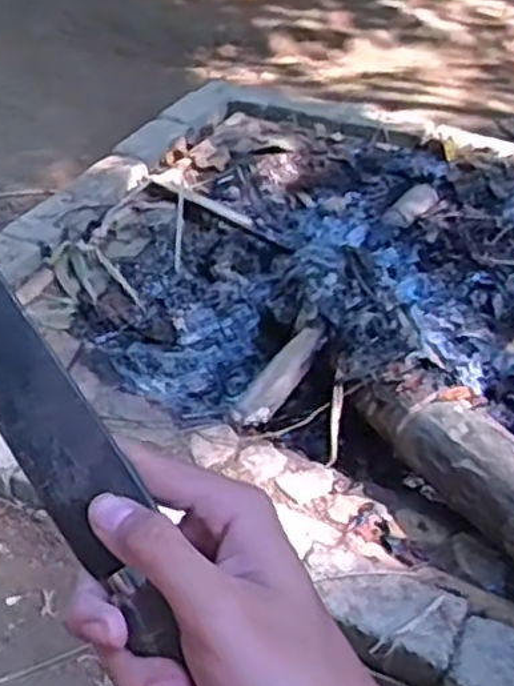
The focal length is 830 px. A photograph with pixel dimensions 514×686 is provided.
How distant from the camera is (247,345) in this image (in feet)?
5.18

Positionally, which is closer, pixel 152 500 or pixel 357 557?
pixel 152 500

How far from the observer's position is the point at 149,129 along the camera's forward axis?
6.827 feet

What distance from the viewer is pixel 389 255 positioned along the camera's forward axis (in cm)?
170.6

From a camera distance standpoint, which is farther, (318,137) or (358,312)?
(318,137)

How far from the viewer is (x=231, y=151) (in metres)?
2.02

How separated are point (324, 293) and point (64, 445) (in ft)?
3.74

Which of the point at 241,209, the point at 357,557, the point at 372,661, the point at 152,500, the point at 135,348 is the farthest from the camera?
the point at 241,209

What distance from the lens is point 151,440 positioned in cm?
128.0

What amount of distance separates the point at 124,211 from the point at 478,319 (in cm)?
75.0

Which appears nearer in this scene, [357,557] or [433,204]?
[357,557]

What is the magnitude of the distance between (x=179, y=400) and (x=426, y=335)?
44.9 centimetres

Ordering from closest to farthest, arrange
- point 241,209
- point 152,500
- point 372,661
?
point 152,500 < point 372,661 < point 241,209

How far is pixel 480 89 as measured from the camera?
8.661 ft

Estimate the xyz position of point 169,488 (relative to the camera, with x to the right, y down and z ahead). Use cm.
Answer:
(-3.2, 5.4, 30.5)

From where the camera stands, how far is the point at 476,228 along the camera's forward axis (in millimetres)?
1719

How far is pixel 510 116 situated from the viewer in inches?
95.67

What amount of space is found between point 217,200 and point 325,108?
537mm

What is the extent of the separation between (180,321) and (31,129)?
87.7cm

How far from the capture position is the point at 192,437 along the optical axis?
4.121 feet

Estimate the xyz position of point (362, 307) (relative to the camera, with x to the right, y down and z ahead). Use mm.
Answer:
(175, -59, 1397)

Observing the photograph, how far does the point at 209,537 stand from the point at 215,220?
156.3cm

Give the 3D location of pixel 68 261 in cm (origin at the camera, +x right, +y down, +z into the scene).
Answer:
(-36.0, -15.5, 158.8)
